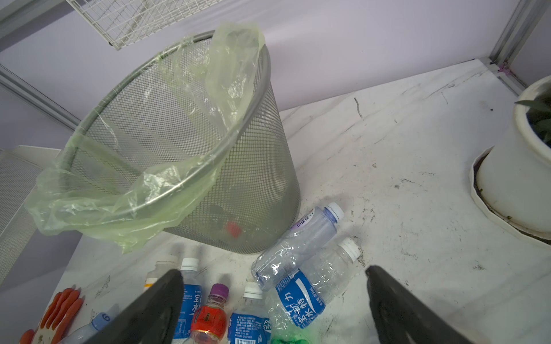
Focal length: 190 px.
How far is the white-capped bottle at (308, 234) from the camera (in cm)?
31.1
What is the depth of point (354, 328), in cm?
28.3
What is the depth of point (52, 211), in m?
0.153
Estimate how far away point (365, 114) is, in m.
0.471
